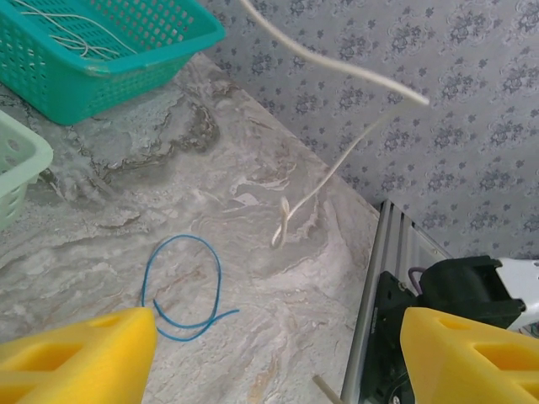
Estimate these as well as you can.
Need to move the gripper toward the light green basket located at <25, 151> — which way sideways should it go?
Left
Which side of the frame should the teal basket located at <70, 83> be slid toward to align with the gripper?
Right
